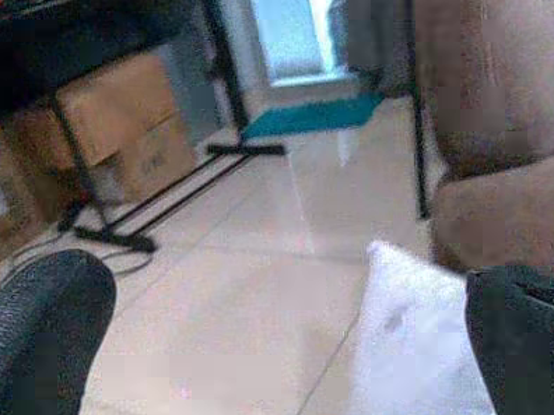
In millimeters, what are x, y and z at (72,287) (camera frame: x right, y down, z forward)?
(-30, 12, 80)

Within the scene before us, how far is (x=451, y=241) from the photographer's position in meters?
0.647

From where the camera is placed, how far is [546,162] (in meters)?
0.678

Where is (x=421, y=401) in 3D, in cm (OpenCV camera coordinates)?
(12.8, 17.2, 50.0)

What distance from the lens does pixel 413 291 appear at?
56.3cm

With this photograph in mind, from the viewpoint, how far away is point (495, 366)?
0.092 m

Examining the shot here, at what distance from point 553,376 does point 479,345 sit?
2.4 cm

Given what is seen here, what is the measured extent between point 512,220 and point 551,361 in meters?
0.559

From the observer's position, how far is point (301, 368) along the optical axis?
1015 mm

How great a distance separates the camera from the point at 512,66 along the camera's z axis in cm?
66.1

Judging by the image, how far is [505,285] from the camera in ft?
0.294

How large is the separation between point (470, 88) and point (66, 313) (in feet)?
2.134

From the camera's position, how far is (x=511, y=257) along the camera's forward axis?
558mm

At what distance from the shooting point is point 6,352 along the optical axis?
0.063 meters

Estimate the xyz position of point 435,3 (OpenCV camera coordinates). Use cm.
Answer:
(18.1, -23.3, 67.7)

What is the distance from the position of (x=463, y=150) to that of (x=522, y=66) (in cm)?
11.0

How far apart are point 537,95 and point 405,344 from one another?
34.6 cm
